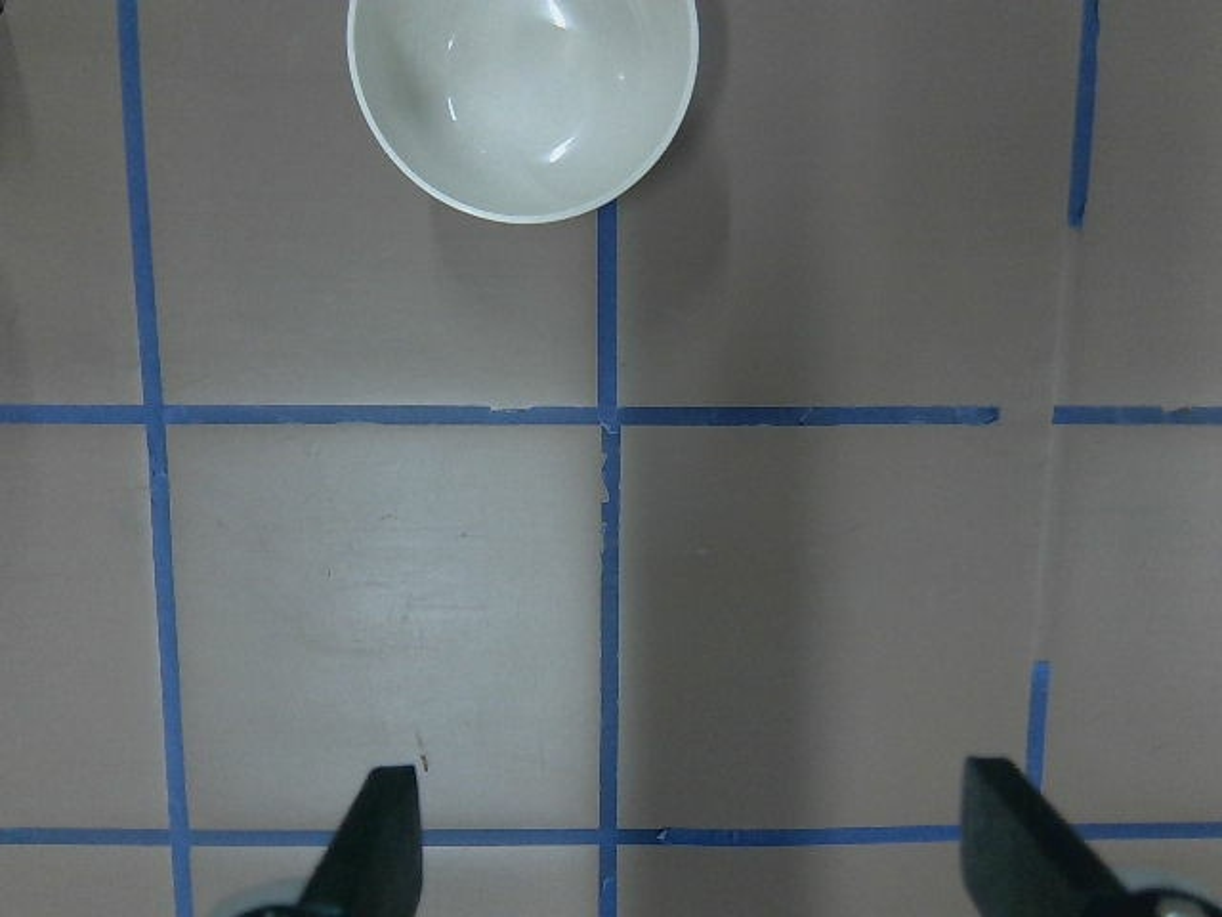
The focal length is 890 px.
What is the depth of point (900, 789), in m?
0.50
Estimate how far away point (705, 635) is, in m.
0.49
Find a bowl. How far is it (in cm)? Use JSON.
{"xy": [524, 109], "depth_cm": 44.6}
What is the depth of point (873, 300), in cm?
46.3
